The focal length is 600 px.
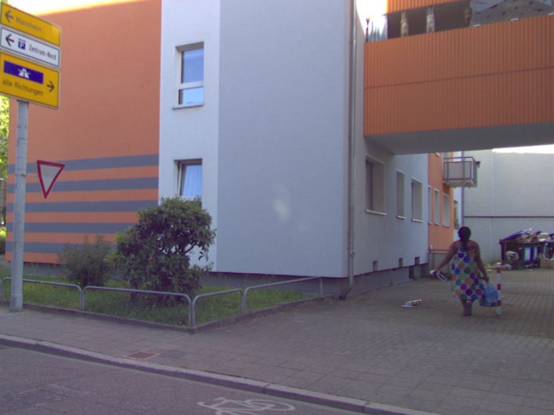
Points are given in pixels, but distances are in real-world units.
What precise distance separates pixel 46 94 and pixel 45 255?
658 centimetres

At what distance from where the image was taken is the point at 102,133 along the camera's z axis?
50.2ft

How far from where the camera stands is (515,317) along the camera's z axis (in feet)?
37.1

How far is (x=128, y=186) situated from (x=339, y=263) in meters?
5.67

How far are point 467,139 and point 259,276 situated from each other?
6.04m

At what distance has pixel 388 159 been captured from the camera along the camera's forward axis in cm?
1712

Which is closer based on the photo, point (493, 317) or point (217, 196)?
point (493, 317)

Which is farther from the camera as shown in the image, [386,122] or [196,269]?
[386,122]

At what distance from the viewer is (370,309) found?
1180 centimetres

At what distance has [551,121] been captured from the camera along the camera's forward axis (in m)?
13.3

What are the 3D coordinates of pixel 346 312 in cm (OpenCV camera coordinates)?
(119, 184, 1122)

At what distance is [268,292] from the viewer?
11825 mm

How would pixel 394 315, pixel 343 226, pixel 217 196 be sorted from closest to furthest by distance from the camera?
pixel 394 315
pixel 343 226
pixel 217 196

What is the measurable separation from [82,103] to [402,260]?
409 inches

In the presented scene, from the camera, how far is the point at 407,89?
46.5 feet

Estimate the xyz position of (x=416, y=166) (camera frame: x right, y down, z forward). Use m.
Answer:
(4.49, -1.32, 21.13)

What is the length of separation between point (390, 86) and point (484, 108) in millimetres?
1994

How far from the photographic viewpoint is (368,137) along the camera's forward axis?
15.0 m

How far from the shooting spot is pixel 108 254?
39.7 ft

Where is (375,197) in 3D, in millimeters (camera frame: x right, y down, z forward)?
(2531, -267, 16720)

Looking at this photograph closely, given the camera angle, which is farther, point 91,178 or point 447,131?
point 91,178

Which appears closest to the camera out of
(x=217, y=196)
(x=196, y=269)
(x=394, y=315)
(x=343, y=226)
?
(x=196, y=269)

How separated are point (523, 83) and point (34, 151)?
12181mm
